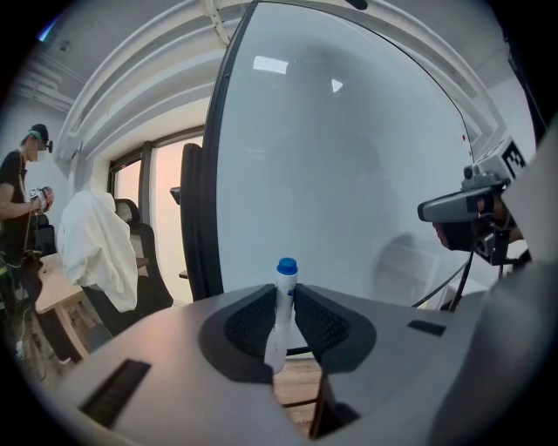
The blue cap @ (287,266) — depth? 9.6 centimeters
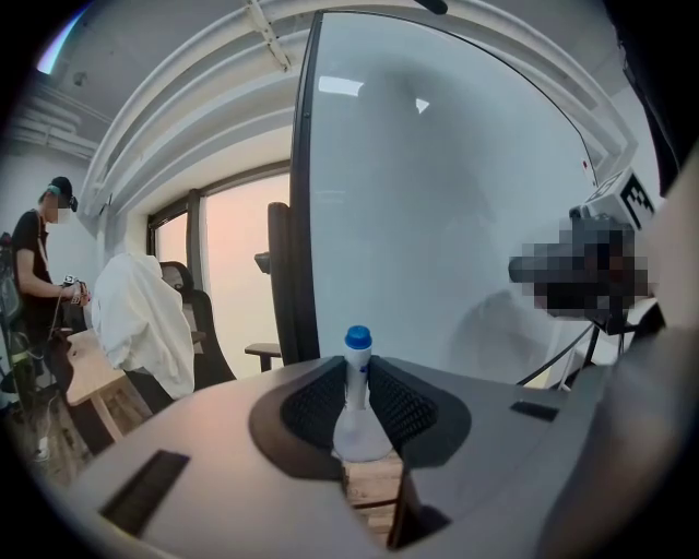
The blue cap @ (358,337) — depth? 9.5 centimeters
